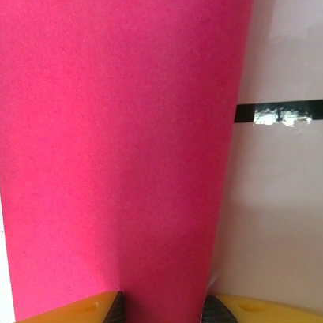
1. quick check: the sheet at (119, 148) left or right of the tool tip
left
2. How far does the arm still need to advance before the fingertips are even with the sheet at (119, 148) (centimeters)? Round it. Number only.
1
3. Up or down, and how much, to bring the fingers in line with the sheet at (119, 148) in the wrist camera picture (centimeters)? Round it. Number only. Use signs: + is down.
-5
